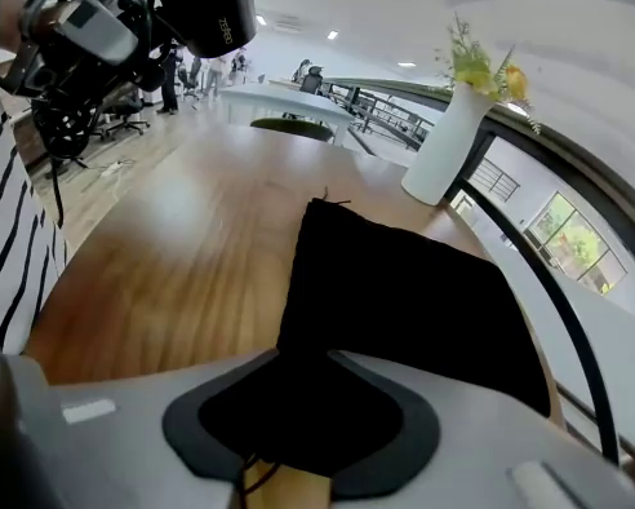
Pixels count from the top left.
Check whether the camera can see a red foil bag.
nope
Locate the bag and estimate the distance from the camera (mm).
(399, 292), 162 mm
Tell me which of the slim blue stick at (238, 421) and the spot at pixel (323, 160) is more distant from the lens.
I can't tell, because I don't see any slim blue stick.
The spot at pixel (221, 128) and the spot at pixel (199, 228): which of them is farther from the lens?
The spot at pixel (221, 128) lies farther out.
